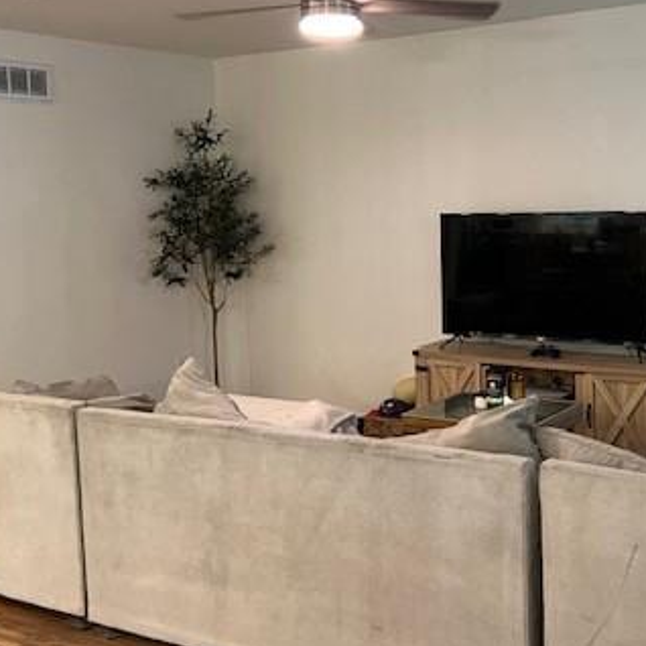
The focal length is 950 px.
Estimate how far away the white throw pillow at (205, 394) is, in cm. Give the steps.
Edges: (156, 406), (246, 416)
True size ~ 30.7 cm
Apparent size = sqrt((246 - 156)**2 + (416 - 406)**2) = 91 px
Depth = focal length * true size / apparent size = 950 * 30.7 / 91 = 320.5 cm
